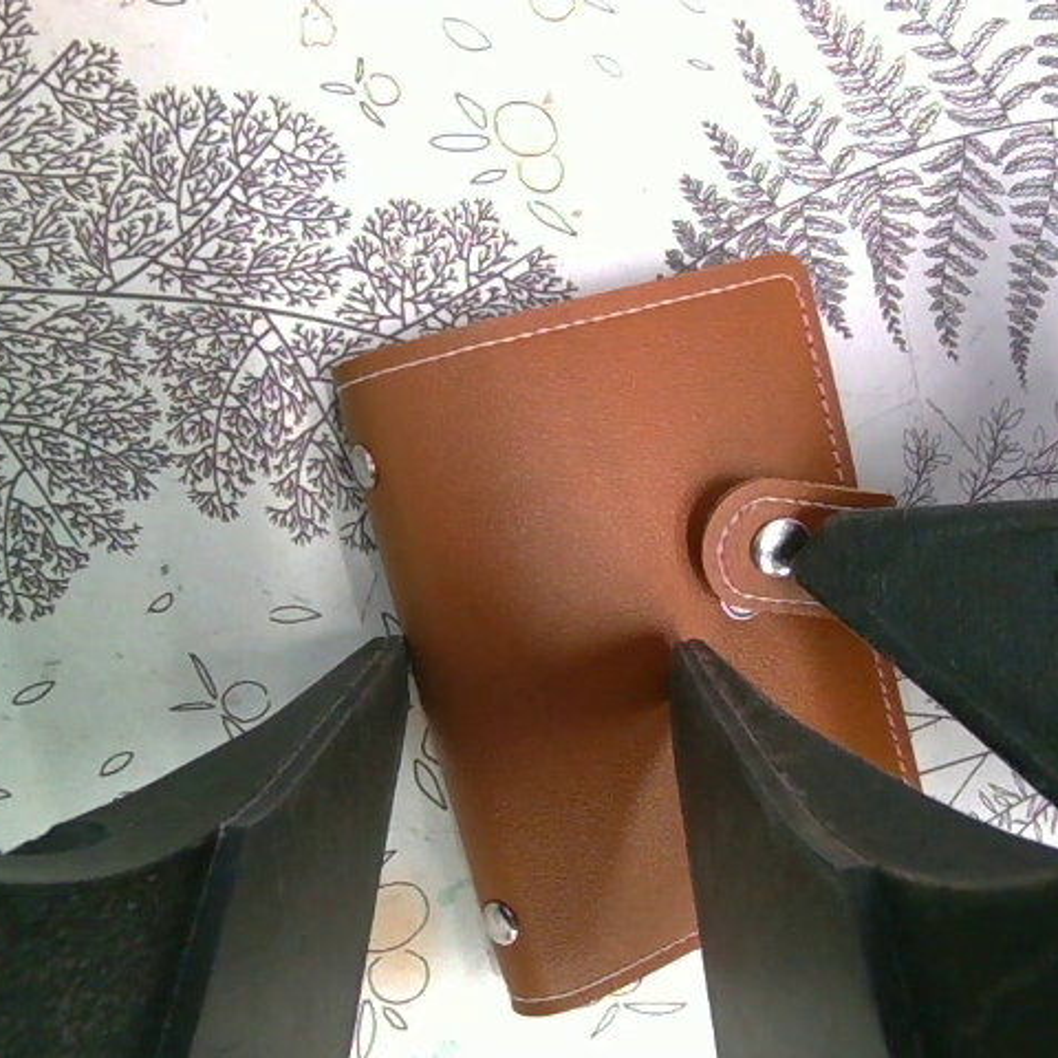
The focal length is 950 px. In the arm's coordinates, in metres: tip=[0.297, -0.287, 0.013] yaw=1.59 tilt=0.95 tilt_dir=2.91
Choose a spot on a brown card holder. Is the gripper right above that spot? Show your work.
Brown card holder: pixel (598, 430)
Spot straight below the gripper: (539, 658)
Error right in the image ≈ 0.007 m
Error up in the image ≈ 0.035 m
Image right, in the arm's axes = (cos(yaw), sin(yaw)) = (cos(1.59), sin(1.59)) = (-0.019, 1.000)
Image up, in the arm's axes = (-sin(yaw), cos(yaw)) = (-1.000, -0.019)
Move = error right × image right + error up × image up = 0.007 × (-0.019, 1.000) + 0.035 × (-1.000, -0.019) = (-0.035, 0.006) m
Target = tip + move = (0.297, -0.287) + (-0.035, 0.006) = (0.262, -0.281) m
Distance to move = √((-0.035)² + 0.006²) = 0.036 m
Lined up (within 0.02 m)? 0.036 ≥ 0.02, so no
